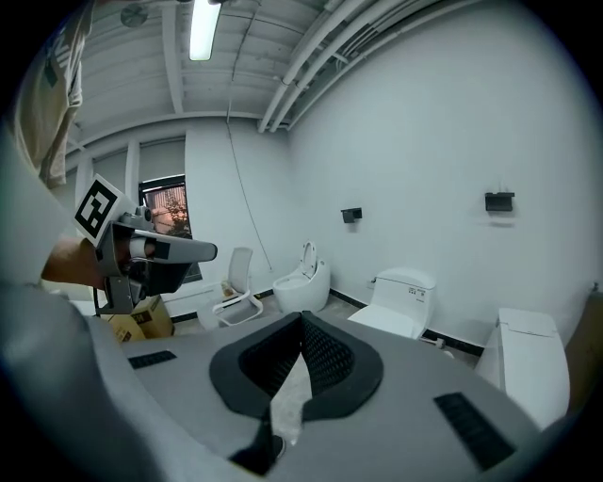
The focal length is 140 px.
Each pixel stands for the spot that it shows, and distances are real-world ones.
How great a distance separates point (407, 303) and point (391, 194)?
0.79m

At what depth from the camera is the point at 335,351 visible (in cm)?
6.7

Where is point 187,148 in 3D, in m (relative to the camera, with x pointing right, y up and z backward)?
(-1.450, 1.207, -1.298)

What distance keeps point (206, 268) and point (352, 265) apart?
5.748ft

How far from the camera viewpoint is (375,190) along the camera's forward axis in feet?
3.54

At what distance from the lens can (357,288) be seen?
147.0 cm

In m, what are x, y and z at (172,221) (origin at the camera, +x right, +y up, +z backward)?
(-1.638, 0.279, -1.412)

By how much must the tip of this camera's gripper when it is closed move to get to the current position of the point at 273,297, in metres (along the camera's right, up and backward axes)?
(-0.423, -0.730, -1.887)

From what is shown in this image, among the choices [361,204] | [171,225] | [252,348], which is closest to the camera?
[252,348]

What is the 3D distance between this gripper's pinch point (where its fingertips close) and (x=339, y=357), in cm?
5.1

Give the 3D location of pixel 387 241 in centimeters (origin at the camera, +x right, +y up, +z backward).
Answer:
(70.8, 2.0, -108.8)

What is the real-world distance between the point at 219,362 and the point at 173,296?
2.13 meters

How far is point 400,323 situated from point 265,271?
1.75m

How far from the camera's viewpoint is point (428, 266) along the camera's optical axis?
829mm

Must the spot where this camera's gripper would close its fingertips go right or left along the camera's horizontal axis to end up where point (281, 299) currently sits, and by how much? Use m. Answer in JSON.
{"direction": "left", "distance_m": 0.216}

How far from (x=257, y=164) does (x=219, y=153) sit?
540 mm

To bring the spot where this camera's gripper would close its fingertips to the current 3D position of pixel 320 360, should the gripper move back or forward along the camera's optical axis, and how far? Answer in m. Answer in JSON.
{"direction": "back", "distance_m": 0.028}

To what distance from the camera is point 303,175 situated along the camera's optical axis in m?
1.85

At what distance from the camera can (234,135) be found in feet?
5.16

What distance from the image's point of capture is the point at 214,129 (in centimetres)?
142.6

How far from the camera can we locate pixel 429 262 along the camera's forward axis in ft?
2.68

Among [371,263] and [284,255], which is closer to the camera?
[371,263]

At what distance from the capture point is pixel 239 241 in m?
1.78

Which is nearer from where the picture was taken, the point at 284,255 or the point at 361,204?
the point at 361,204

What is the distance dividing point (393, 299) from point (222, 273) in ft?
6.11

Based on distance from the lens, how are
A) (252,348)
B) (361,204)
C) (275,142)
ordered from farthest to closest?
1. (275,142)
2. (361,204)
3. (252,348)

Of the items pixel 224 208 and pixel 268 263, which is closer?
pixel 224 208
